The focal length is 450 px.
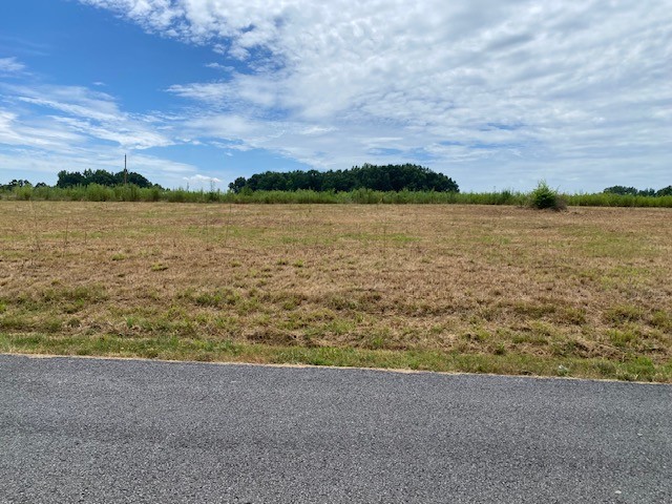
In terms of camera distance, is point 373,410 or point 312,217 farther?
point 312,217

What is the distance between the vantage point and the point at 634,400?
3.60 meters

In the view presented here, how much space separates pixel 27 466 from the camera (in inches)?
102

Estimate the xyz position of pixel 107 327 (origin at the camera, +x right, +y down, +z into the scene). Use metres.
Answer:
(-2.84, 0.93, 5.58)

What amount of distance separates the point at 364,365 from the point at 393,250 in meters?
6.96

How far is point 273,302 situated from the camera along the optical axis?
6.75 metres

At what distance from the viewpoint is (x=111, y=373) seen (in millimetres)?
3979

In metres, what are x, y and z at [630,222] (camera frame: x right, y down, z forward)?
(12.77, -1.30, 19.45)

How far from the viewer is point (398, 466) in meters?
2.63

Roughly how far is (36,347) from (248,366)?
95.0 inches

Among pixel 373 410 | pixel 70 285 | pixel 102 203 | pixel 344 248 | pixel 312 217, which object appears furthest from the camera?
pixel 102 203

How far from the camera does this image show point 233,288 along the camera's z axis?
7391mm

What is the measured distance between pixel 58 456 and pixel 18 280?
6024 mm

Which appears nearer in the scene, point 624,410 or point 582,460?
point 582,460

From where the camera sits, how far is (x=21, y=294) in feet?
22.1

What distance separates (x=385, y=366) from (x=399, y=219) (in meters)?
16.2

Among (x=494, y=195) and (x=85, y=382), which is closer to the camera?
(x=85, y=382)

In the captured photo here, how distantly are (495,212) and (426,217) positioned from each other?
523 cm

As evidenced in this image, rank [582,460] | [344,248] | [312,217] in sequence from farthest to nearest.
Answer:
[312,217]
[344,248]
[582,460]

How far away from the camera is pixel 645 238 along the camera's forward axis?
1366 centimetres

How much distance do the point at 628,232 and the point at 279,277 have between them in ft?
43.3

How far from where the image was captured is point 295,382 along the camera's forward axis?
3828mm

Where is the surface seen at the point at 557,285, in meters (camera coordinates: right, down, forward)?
(3.75, 0.56, 7.62)
